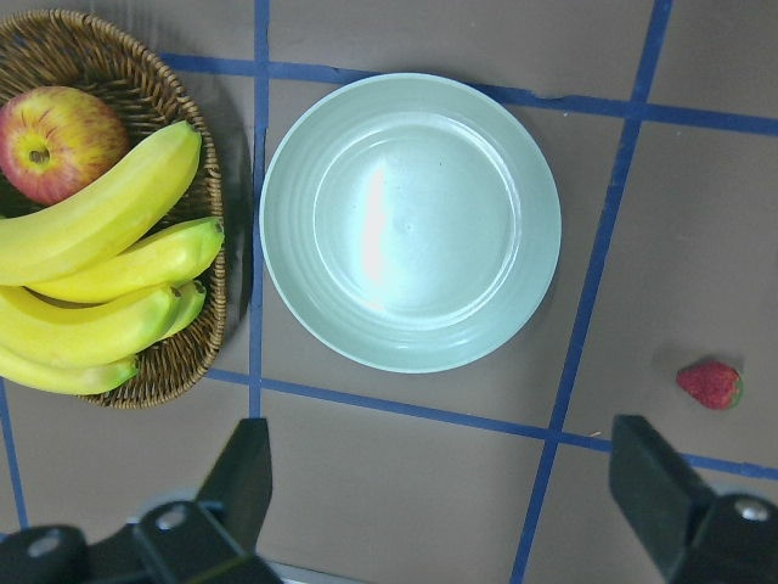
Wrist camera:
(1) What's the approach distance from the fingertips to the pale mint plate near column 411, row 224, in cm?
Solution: 23.6 centimetres
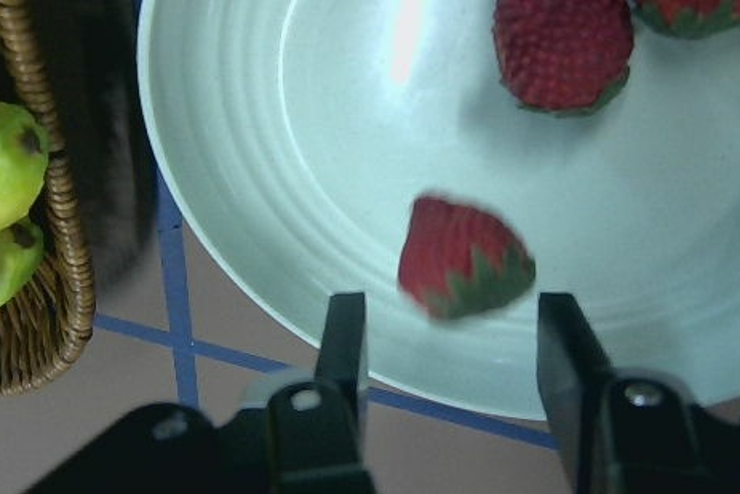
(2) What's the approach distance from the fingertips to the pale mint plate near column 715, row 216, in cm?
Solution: 4.6 centimetres
